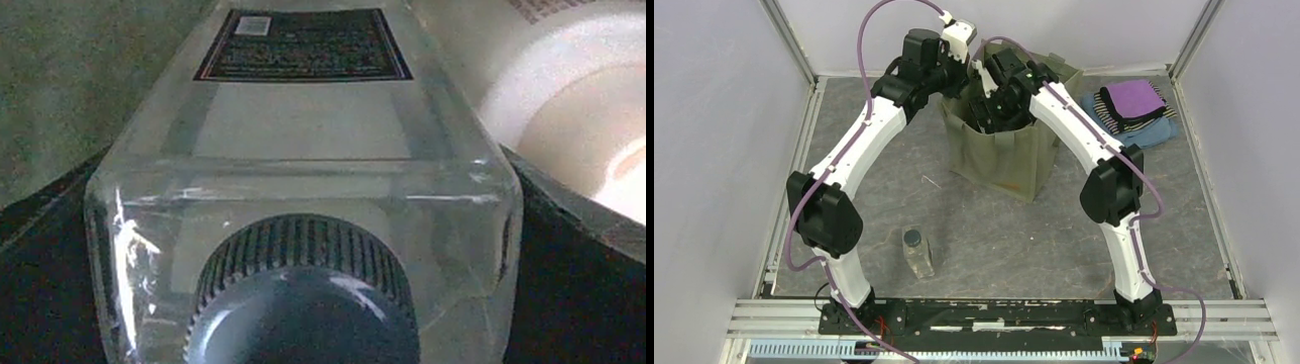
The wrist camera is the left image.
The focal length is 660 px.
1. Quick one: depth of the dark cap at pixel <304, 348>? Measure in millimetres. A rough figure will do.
70 mm
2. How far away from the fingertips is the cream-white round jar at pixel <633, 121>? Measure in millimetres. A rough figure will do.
68 mm
